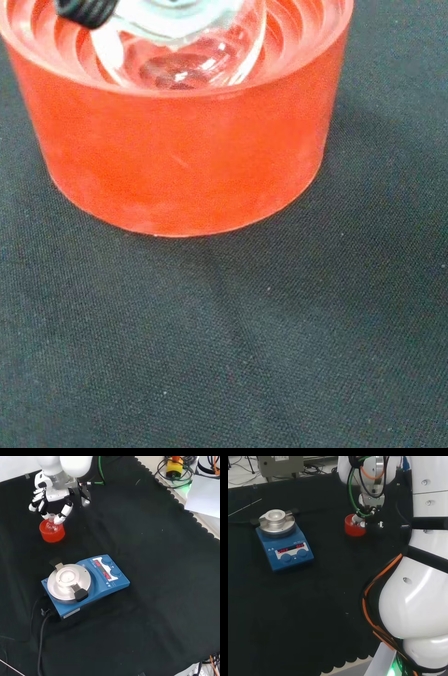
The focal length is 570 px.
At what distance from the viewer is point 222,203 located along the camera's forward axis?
155mm

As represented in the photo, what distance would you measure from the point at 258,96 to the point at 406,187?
68mm

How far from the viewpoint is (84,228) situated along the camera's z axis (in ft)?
0.539

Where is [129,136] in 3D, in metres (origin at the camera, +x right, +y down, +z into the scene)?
(-0.022, -0.021, 0.136)

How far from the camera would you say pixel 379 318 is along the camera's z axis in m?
0.146

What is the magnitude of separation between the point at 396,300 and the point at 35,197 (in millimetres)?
108

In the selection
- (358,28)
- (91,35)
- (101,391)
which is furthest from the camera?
(358,28)

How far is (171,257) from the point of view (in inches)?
6.22

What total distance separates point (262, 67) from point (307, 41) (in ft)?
0.049

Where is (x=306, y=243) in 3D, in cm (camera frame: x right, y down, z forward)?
(2.3, 0.5, 16.2)

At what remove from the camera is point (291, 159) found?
0.514 feet

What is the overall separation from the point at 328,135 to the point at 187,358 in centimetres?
9.3

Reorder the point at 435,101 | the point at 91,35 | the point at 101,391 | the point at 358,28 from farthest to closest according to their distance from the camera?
1. the point at 358,28
2. the point at 435,101
3. the point at 91,35
4. the point at 101,391

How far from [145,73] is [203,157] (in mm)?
40

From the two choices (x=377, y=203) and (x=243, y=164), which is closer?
(x=243, y=164)

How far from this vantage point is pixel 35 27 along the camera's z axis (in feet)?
0.509

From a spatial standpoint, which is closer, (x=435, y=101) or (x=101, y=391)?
(x=101, y=391)

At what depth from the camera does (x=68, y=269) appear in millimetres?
155

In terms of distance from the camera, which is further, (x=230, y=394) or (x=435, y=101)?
(x=435, y=101)

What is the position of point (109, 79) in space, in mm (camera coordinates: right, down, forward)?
(-32, -41, 159)

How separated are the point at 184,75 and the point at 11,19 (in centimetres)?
4.8

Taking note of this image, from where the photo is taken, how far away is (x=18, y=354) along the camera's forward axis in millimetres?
138

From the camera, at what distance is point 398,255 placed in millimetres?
159
